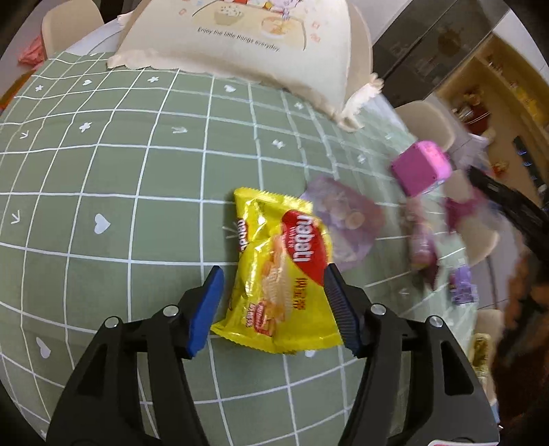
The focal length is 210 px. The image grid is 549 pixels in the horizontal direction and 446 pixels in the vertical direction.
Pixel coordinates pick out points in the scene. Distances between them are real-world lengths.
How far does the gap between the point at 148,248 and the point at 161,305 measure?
37 mm

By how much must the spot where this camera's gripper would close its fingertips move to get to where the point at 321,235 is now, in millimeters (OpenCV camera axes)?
(34, -23, 12)

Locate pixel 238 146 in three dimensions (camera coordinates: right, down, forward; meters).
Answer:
(-0.031, -0.066, 0.184)

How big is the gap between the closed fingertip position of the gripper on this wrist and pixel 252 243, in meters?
0.023

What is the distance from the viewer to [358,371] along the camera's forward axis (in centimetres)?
13.8

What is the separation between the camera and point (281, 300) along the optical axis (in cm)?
12.1

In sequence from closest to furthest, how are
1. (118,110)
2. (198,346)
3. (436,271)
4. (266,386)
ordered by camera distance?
(198,346) < (266,386) < (118,110) < (436,271)

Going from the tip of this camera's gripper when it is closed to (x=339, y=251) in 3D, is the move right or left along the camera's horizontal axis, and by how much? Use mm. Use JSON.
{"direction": "right", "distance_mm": 59}

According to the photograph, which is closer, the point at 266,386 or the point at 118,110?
the point at 266,386

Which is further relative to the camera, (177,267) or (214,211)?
(214,211)

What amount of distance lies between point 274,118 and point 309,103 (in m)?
0.093

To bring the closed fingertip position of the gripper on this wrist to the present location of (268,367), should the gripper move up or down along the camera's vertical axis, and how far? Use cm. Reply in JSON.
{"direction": "down", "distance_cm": 6.6}

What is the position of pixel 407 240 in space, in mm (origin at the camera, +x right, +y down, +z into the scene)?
(182, 29, 242)

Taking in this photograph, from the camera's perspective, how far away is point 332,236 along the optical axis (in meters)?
0.181

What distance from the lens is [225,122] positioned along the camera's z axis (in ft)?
0.626

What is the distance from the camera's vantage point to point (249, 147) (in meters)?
0.189

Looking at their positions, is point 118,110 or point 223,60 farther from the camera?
point 223,60

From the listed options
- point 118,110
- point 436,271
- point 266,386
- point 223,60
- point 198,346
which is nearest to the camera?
point 198,346

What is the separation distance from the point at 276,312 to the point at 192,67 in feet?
0.963

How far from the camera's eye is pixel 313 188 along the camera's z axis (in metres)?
0.199

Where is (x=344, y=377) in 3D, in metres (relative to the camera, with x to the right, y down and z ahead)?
(0.060, 0.133, 0.131)

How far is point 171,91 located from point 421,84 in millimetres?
1536

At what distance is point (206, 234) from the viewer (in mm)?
139

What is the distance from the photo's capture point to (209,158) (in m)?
0.166

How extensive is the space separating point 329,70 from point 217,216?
0.264 meters

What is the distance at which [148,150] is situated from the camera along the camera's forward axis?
0.474 feet

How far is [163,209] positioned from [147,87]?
0.524 feet
